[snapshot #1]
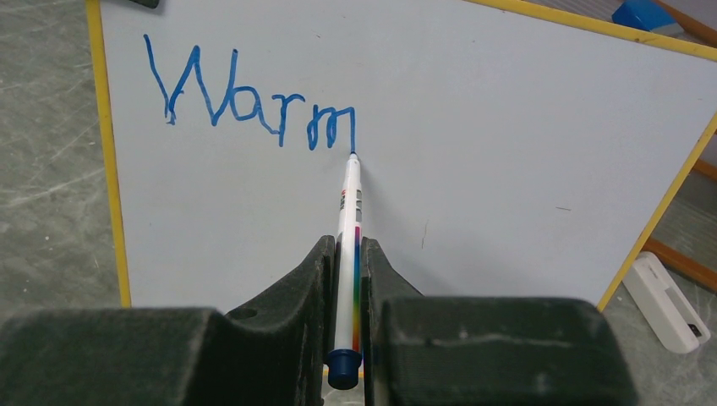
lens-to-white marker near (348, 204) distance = 16 cm
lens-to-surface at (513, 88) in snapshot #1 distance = 20 cm
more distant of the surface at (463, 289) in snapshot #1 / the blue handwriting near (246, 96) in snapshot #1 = the surface at (463, 289) in snapshot #1
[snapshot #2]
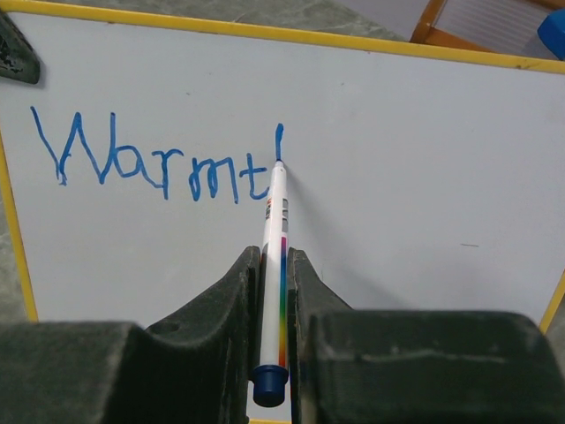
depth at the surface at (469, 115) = 19 cm
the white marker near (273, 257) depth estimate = 14 cm
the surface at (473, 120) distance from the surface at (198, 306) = 17 cm
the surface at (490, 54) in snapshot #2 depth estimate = 19 cm
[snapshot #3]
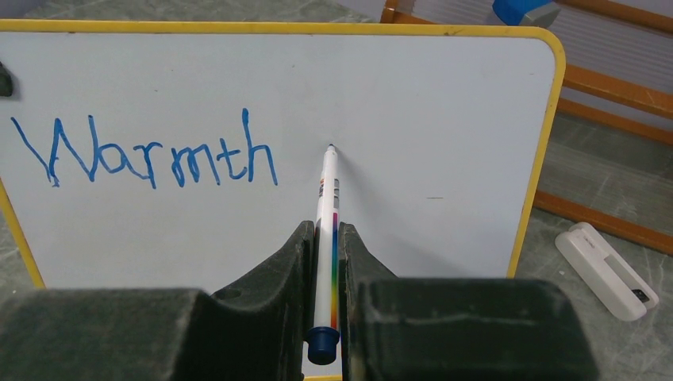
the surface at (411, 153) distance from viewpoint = 22 cm
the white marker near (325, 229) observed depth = 14 cm
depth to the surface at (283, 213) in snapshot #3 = 23 cm
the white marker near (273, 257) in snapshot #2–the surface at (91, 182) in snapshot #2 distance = 14 cm
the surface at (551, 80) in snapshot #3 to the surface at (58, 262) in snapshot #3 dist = 34 cm
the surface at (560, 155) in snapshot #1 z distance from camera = 22 cm
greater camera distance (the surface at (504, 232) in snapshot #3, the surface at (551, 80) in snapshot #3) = the surface at (504, 232) in snapshot #3
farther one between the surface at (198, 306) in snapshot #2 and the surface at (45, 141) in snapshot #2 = the surface at (45, 141) in snapshot #2
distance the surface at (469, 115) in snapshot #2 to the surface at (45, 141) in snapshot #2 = 23 cm
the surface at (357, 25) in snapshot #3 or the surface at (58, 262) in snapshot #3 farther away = the surface at (58, 262) in snapshot #3
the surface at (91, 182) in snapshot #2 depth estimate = 22 cm
